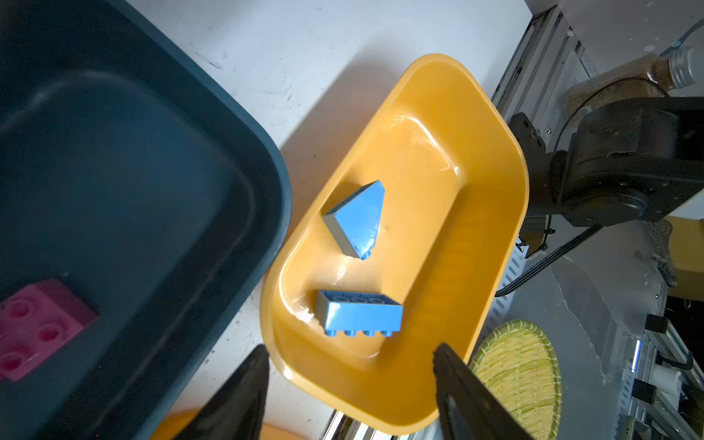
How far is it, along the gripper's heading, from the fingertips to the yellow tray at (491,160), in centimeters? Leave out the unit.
17.9
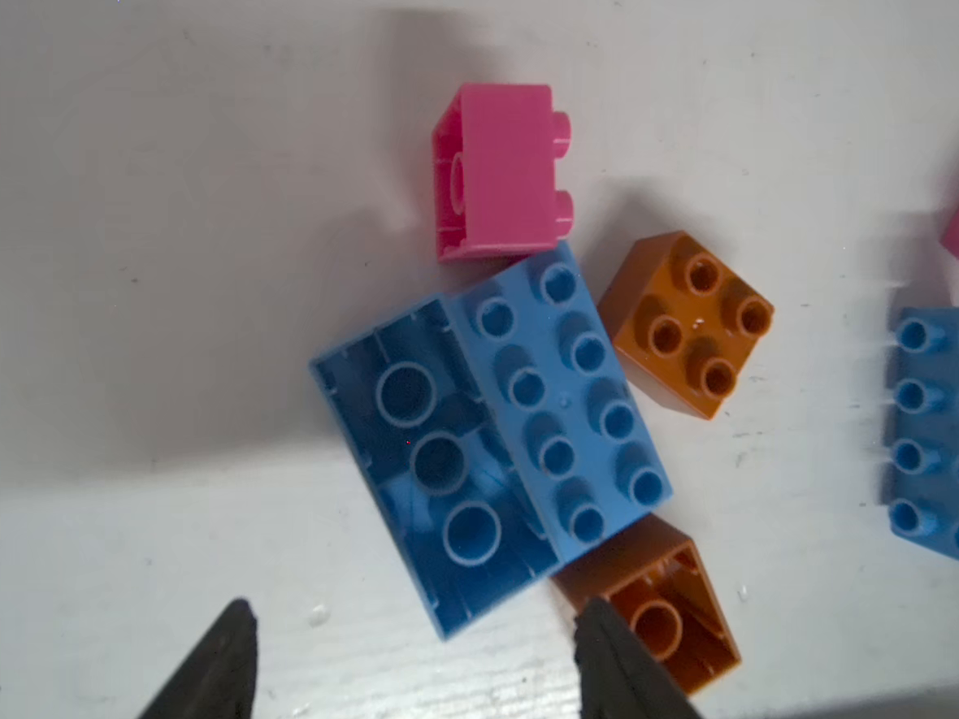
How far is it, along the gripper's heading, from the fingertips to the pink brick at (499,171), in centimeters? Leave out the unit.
5.0
